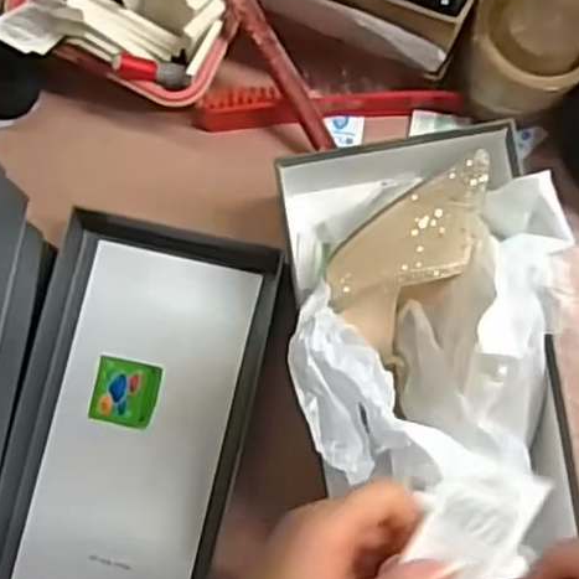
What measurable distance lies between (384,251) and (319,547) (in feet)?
0.629

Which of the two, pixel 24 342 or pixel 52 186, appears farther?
pixel 52 186

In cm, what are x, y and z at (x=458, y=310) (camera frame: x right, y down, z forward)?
(10.5, 1.4, 53.1)

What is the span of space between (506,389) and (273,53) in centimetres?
28.0

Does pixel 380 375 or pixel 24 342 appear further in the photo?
pixel 24 342

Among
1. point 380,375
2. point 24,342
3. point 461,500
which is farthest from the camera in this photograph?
point 24,342

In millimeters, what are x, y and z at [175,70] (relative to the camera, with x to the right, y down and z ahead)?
(-84, -158, 613)

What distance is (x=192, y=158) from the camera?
2.203 feet

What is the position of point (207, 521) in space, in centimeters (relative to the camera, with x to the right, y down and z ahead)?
(-6.1, 17.4, 60.9)

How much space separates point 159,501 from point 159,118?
0.305m

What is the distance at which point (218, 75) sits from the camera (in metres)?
0.629

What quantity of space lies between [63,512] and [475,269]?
1.140ft

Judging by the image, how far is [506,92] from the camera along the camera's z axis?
601mm

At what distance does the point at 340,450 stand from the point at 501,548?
9.1 centimetres

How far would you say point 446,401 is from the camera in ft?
1.724

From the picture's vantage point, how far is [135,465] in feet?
2.012

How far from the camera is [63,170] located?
25.54 inches

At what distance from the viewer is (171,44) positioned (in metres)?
0.613

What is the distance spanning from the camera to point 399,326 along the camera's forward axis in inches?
21.95

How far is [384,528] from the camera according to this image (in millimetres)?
395

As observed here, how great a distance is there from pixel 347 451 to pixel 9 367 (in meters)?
0.265

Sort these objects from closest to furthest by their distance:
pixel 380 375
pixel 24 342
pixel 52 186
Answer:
pixel 380 375, pixel 24 342, pixel 52 186

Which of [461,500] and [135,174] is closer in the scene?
[461,500]
